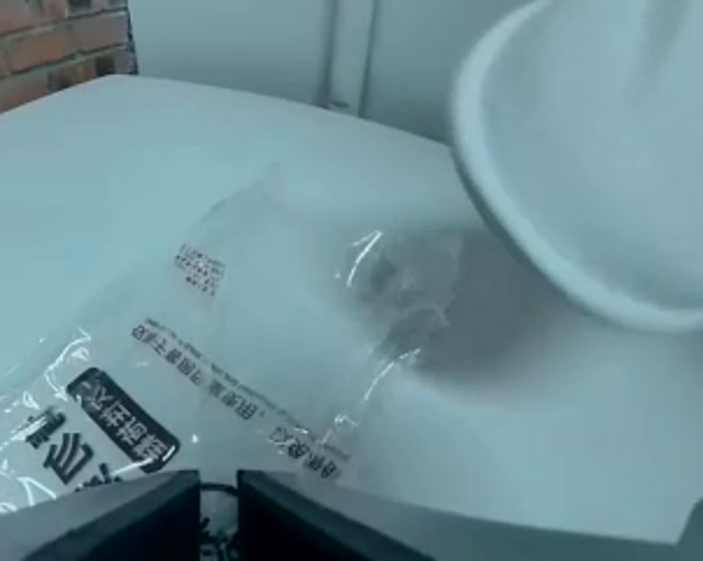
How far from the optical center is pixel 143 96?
0.362m

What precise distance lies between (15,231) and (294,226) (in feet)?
0.565

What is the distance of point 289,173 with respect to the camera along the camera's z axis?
25.2cm

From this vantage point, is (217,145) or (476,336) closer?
(476,336)

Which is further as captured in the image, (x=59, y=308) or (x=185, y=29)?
(x=185, y=29)

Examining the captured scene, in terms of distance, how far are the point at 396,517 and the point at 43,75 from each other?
640 millimetres

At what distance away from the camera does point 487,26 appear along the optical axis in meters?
0.365

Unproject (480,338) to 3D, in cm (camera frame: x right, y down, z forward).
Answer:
(6.1, 2.6, 17.1)

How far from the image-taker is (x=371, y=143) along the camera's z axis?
0.333 m

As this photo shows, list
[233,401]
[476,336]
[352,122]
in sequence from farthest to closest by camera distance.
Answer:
[352,122] → [476,336] → [233,401]

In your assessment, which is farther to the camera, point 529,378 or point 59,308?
point 529,378

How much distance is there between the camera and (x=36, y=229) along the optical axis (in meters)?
0.150

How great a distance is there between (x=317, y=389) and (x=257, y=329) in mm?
36

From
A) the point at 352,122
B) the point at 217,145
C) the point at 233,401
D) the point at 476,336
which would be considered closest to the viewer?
the point at 233,401

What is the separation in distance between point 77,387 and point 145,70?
25.11 inches

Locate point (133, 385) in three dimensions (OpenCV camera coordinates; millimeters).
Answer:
(-75, 38, 105)

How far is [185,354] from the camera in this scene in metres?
0.121

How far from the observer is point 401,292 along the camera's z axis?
180 mm

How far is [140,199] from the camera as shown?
19.2 centimetres

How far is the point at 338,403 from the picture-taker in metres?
0.125

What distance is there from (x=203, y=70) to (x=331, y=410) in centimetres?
56.0

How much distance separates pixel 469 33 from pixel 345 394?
0.424 meters

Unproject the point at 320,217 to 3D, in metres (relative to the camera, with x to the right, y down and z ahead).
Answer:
(-0.018, -0.038, 0.215)
